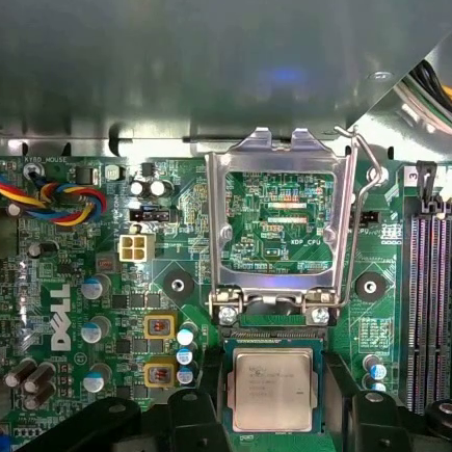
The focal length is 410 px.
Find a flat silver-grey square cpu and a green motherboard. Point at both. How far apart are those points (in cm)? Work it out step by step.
Flat silver-grey square cpu: at (271, 388), depth: about 15.6 cm
Green motherboard: at (73, 261), depth: about 16.0 cm
Gap across the image: about 9.1 cm
Depth gap = 16.0 - 15.6 = 0.4 cm
Total distance = sqrt(gap across the image^2 + depth gap^2) = sqrt(9.1^2 + 0.4^2) = 9.1 cm
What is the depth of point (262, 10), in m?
0.06
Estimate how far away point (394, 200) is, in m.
0.16
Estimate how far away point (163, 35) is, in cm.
7.1
